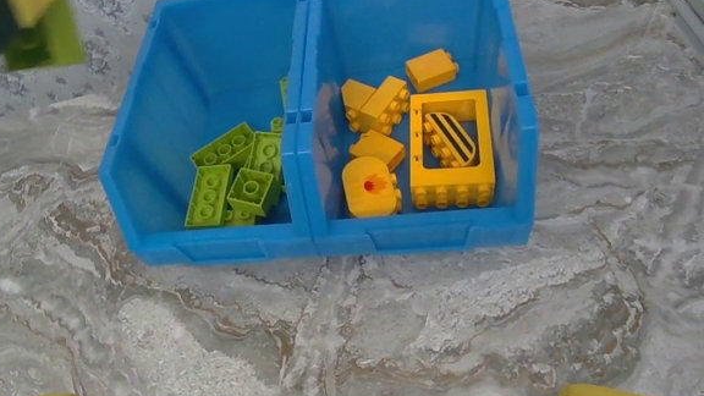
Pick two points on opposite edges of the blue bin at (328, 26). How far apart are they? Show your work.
True span ≈ 30.1 cm
Opposite edges: (102, 169), (528, 85)
Span in the image = √((528 − 102)² + (169 − 85)²) = 434 px
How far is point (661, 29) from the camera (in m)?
0.44
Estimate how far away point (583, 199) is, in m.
0.38
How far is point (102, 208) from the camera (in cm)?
48.9
